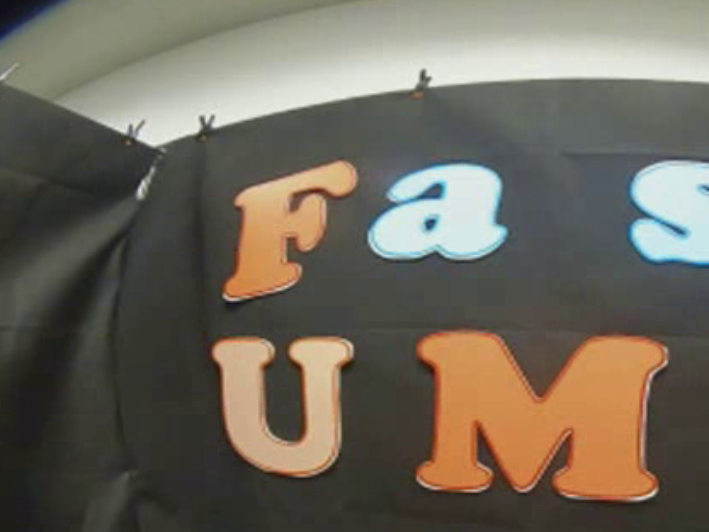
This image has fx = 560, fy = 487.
point-to-point distance the point at (x=259, y=526)–the point at (x=675, y=446) (millimeters) = 799
the point at (x=444, y=31) distance from the point at (x=587, y=507) (millimeters) = 1425
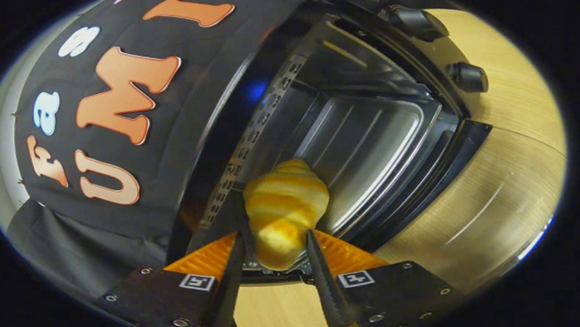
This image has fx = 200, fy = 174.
point-to-point distance the point at (x=333, y=287)–the open toaster oven located at (x=366, y=118) (millimeters) = 170
the point at (x=346, y=260) distance from the point at (x=398, y=215) (millimeters) = 96
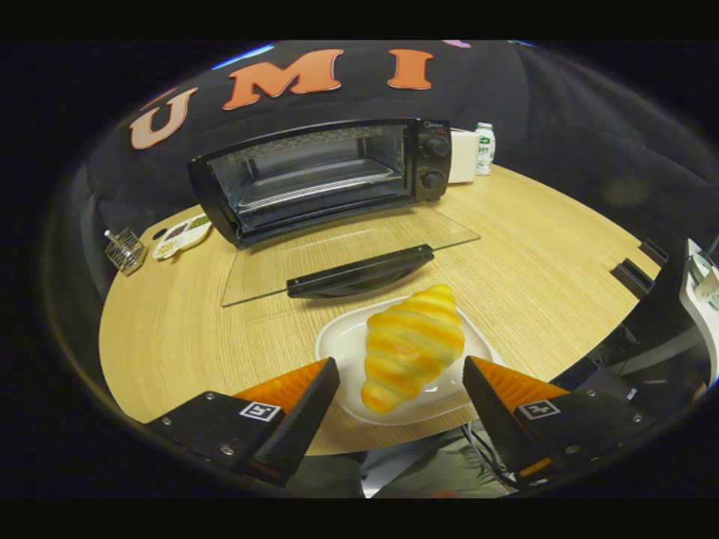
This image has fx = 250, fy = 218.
point-to-point distance the black handle located at (x=362, y=274)–the white plate located at (x=343, y=347) (millimeters) = 81
the round wooden table located at (x=553, y=255) distance from the black toaster oven located at (x=324, y=176) (millimeters) = 402
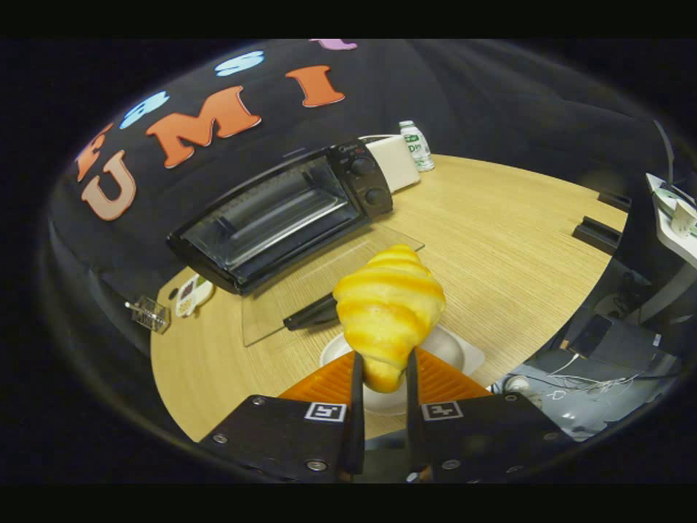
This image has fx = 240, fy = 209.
point-to-point distance the white plate located at (x=452, y=349)–the small bottle located at (x=417, y=146) (millimeters) = 546
the point at (x=493, y=357) distance from the toaster oven located at (x=278, y=214) (millimeters) = 476
